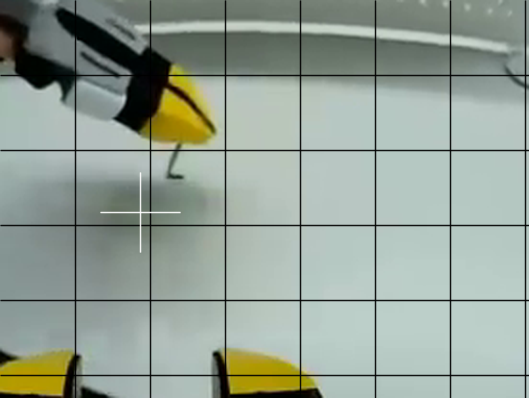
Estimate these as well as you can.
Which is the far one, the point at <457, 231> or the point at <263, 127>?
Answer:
point at <263, 127>
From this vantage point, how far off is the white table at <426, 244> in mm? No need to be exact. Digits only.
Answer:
271
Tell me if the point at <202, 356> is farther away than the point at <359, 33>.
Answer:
No.
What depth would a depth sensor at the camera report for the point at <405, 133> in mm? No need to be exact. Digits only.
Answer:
330
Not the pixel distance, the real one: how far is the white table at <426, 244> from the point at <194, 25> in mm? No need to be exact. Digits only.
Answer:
341
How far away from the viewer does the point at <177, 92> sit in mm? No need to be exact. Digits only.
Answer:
243
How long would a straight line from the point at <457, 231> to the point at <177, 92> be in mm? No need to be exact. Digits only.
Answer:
219
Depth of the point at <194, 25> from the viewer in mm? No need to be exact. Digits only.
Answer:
435
